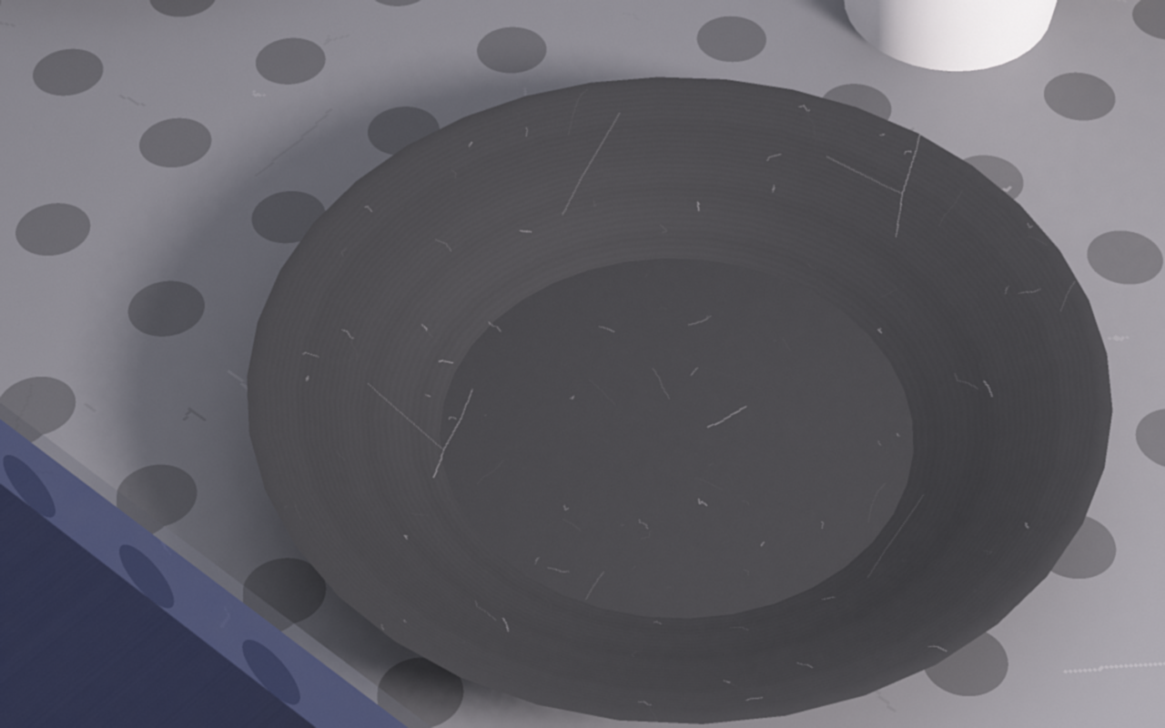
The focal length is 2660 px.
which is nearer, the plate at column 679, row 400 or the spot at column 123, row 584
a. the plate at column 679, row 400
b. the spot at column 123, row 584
a
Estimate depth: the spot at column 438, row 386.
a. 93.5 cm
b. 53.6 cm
b
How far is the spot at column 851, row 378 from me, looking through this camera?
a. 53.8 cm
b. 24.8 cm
a
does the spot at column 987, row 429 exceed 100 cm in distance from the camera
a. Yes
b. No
b
